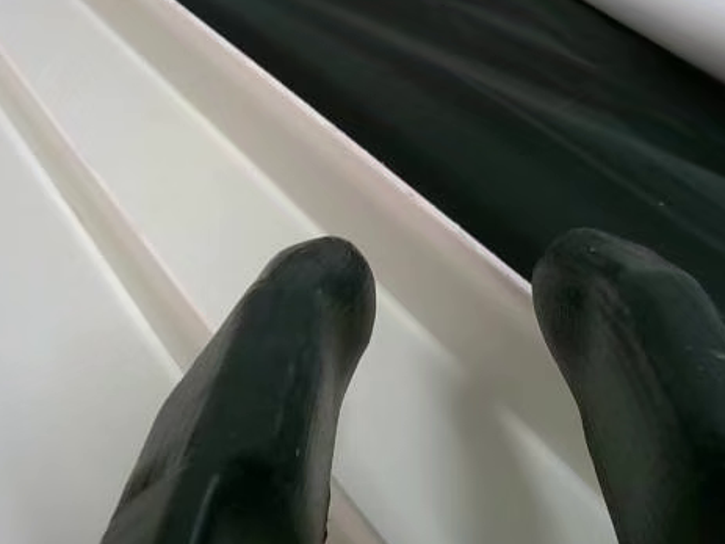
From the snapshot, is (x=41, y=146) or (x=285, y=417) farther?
(x=41, y=146)

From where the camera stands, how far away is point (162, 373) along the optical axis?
12.9 cm

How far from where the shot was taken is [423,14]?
269 mm

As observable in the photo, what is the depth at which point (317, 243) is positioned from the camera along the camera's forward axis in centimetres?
9.5

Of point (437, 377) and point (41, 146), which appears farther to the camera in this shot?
point (41, 146)

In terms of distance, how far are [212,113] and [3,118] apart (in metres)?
0.061

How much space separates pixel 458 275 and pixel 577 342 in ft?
0.134

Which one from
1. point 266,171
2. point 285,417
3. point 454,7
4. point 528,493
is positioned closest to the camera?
point 285,417

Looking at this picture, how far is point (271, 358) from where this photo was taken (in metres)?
0.065

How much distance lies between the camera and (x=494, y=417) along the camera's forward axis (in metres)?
0.119

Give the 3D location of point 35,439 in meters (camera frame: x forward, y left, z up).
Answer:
(0.121, 0.059, -0.030)

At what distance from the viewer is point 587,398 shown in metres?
0.081

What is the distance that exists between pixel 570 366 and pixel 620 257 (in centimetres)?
1.8

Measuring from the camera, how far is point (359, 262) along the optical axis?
0.313 feet

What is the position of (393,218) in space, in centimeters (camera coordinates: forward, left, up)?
(13.5, -0.7, 1.1)

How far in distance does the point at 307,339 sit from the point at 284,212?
97 mm

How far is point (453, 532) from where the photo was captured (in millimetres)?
105

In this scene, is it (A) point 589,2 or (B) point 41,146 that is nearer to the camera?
(B) point 41,146

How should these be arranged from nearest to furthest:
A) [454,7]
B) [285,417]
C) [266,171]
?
[285,417]
[266,171]
[454,7]

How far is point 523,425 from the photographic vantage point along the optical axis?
0.382 feet

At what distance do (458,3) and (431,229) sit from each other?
0.670 ft

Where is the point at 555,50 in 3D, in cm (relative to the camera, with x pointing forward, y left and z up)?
(26.1, -8.2, 9.4)

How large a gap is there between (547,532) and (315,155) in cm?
9.6
